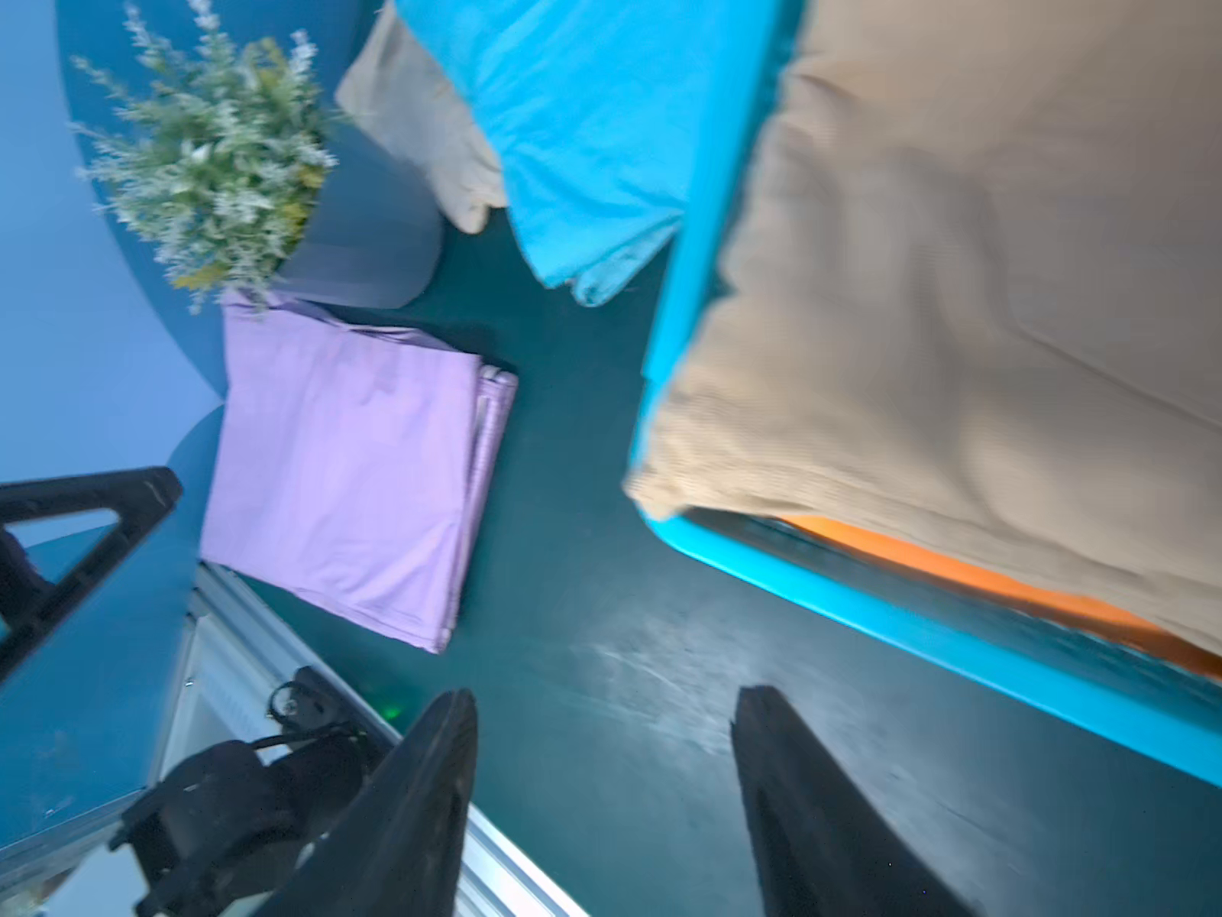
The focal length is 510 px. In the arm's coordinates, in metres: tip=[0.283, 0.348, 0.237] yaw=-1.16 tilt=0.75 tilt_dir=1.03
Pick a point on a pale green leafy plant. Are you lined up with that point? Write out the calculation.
Pale green leafy plant: pixel (218, 166)
Spot straight below the gripper: (790, 594)
Offset right in the image ≈ -0.275 m
Offset up in the image ≈ 0.221 m
Image right, in the arm's axes = (cos(yaw), sin(yaw)) = (cos(-1.16), sin(-1.16)) = (0.399, -0.917)
Image up, in the arm's axes = (-sin(yaw), cos(yaw)) = (0.917, 0.399)
Move = offset right × image right + offset up × image up = -0.275 × (0.399, -0.917) + 0.221 × (0.917, 0.399) = (0.093, 0.340) m
Goal = tip + move = (0.283, 0.348) + (0.093, 0.340) = (0.376, 0.688) m
Distance to move = √(0.093² + 0.340²) = 0.352 m
Lined up (within 0.02 m)? 0.352 ≥ 0.02, so no
